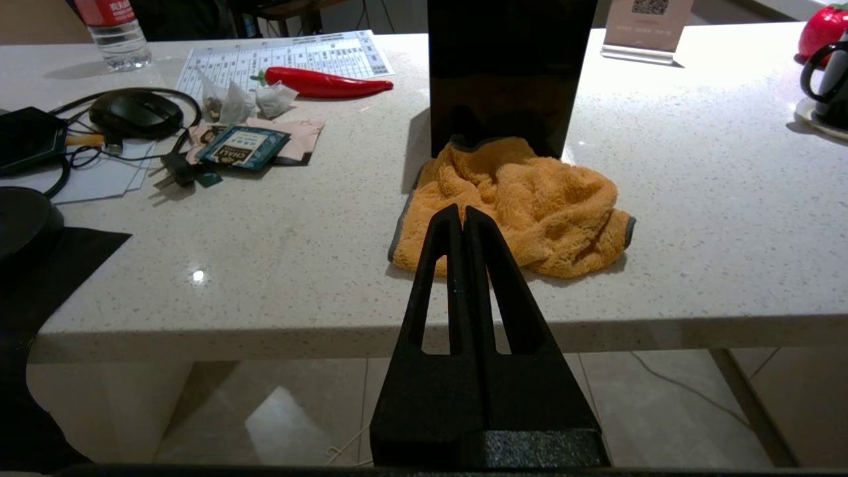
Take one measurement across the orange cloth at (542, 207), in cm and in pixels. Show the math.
Real size ≈ 17.6 cm
Opposite edges: (410, 201), (624, 212)
Apparent size = √((624 - 410)² + (212 - 201)²) = 214 px
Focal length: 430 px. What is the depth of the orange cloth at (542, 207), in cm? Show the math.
Distance = focal length × real size / apparent size = 430 × 17.6 / 214 = 35.4 cm
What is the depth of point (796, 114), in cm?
49.5
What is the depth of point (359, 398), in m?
1.18
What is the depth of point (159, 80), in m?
0.62
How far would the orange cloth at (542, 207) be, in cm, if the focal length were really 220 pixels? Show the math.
Distance = focal length × real size / apparent size = 220 × 17.6 / 214 = 18.1 cm
